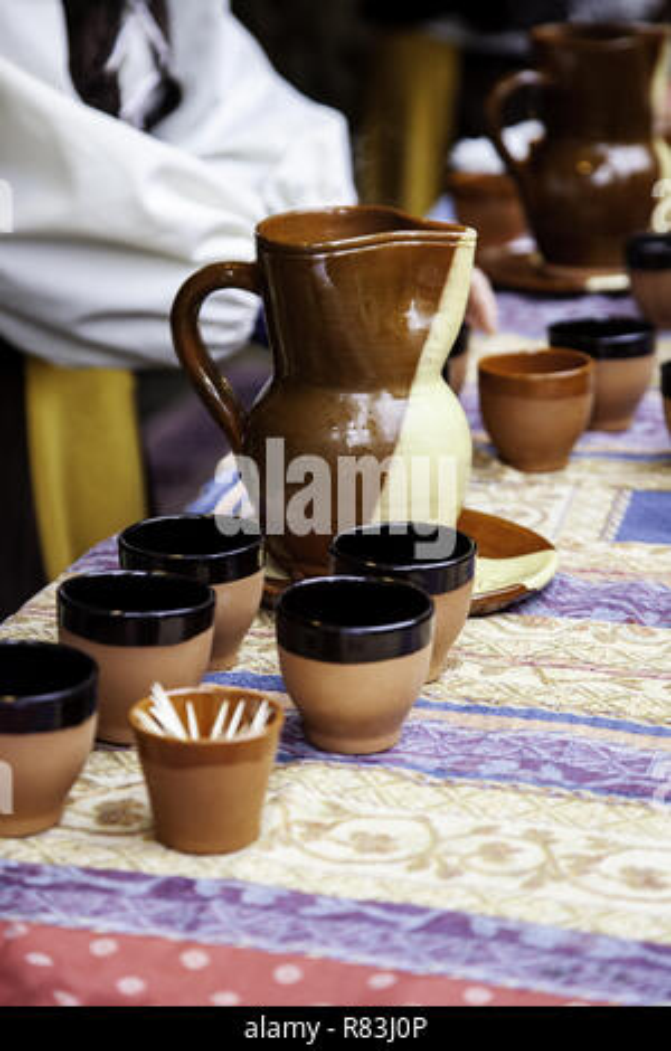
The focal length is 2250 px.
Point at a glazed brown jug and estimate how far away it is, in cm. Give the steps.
Location: (343, 372)
Opposite edges: (325, 569), (352, 206)
Size in the image = √((352 − 325)² + (569 − 206)²) = 364 px
True size ≈ 19.5 cm
Depth = focal length × true size / size in the image = 2250 × 19.5 / 364 = 120.5 cm
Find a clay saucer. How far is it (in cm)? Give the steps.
Location: (495, 564)
Opposite edges: (265, 586), (555, 557)
Size in the image = √((555 − 265)² + (586 − 557)²) = 291 px
True size ≈ 16.5 cm
Depth = focal length × true size / size in the image = 2250 × 16.5 / 291 = 127.6 cm
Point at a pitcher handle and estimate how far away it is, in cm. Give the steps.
Location: (197, 347)
Opposite edges: (206, 267), (233, 450)
Size in the image = √((233 − 206)² + (450 − 267)²) = 185 px
True size ≈ 10.3 cm
Depth = focal length × true size / size in the image = 2250 × 10.3 / 185 = 125.3 cm
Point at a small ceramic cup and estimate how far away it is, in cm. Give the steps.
Location: (354, 658)
Opposite edges: (352, 752), (356, 578)
Size in the image = √((356 − 352)² + (752 − 578)²) = 174 px
True size ≈ 8.2 cm
Depth = focal length × true size / size in the image = 2250 × 8.2 / 174 = 106.0 cm
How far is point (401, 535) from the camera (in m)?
1.16
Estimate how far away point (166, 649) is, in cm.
105.5
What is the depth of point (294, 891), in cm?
97.8
